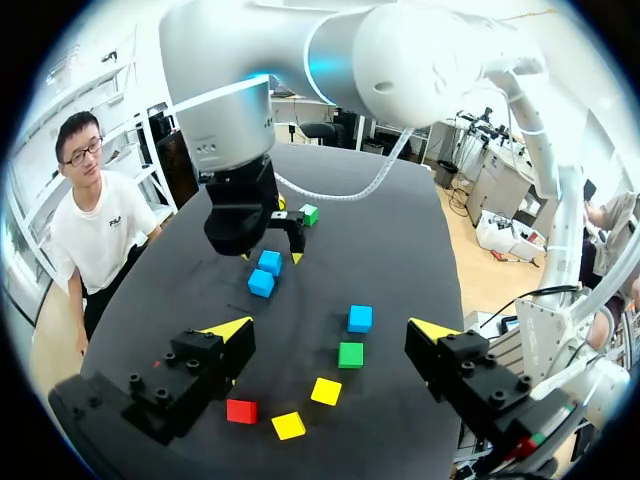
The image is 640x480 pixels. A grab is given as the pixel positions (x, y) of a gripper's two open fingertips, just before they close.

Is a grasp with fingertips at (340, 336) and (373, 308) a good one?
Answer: Yes

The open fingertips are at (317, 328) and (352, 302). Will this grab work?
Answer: No

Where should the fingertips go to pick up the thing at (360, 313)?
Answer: [[340, 319], [375, 323]]

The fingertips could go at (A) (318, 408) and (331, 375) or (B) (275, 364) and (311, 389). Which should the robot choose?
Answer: A

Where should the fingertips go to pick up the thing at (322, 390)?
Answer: [[306, 386], [344, 397]]

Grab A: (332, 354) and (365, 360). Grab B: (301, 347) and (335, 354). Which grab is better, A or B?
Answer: A

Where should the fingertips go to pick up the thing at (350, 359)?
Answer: [[329, 357], [367, 357]]

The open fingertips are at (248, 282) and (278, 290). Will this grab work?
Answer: Yes

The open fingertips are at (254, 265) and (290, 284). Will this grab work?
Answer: No

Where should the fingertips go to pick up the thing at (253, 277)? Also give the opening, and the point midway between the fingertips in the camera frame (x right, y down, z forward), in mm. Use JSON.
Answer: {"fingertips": [[244, 280], [283, 289]], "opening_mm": 71, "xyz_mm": [-108, 66, 326]}

